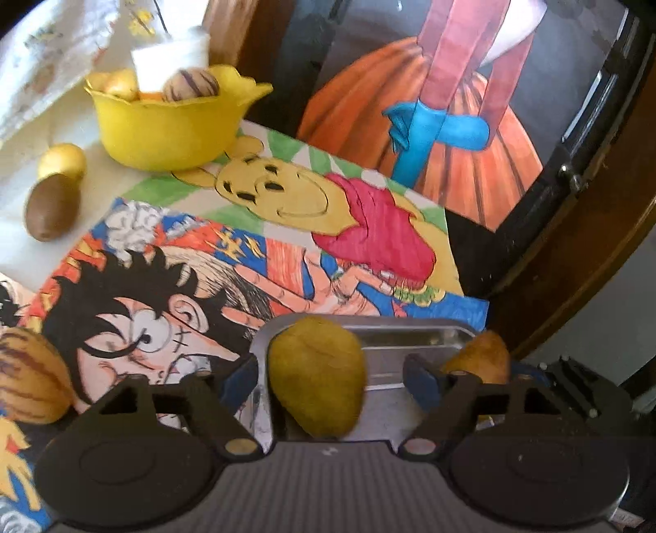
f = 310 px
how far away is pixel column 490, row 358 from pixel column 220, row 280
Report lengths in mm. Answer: 204
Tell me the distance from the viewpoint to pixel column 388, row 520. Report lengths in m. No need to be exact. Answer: 0.04
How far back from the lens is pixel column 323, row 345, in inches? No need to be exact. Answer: 6
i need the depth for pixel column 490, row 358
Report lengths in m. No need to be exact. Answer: 0.18
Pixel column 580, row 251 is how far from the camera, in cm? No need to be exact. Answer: 58
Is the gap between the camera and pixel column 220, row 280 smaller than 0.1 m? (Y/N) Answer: N
